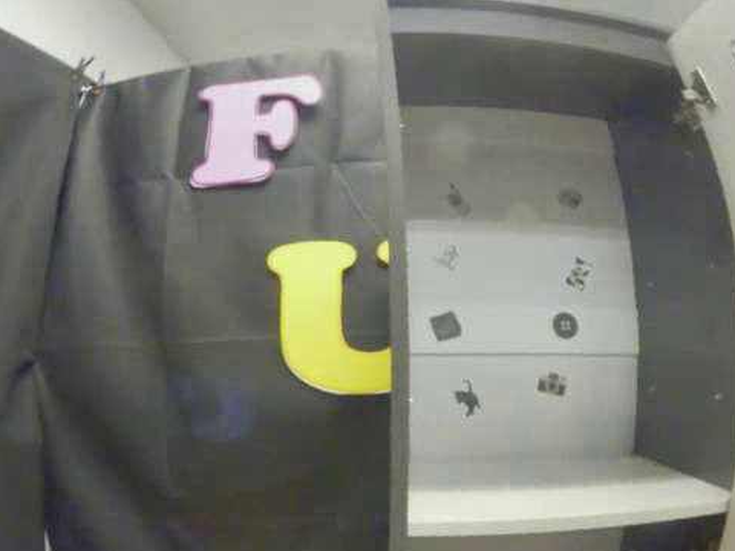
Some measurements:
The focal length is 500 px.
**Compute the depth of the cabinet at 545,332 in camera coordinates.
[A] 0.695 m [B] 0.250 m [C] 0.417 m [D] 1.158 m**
[A]

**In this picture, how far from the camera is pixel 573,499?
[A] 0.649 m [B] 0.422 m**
[B]

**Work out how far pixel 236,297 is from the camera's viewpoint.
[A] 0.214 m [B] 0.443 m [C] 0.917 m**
[C]

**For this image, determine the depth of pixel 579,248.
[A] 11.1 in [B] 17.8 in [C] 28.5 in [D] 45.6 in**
[C]

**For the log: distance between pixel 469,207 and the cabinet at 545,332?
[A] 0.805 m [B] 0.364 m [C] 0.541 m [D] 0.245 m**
[D]

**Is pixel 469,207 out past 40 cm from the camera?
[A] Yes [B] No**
[A]

